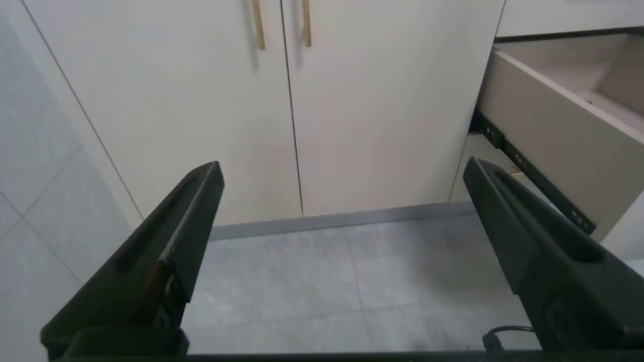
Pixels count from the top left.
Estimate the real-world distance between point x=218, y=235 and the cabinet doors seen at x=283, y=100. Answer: about 52cm
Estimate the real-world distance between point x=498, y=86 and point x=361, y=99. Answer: about 27cm
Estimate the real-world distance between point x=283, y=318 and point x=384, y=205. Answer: about 39cm
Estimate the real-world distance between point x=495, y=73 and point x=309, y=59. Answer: about 38cm
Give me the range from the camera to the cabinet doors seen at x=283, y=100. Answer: about 63cm
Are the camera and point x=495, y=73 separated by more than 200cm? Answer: no
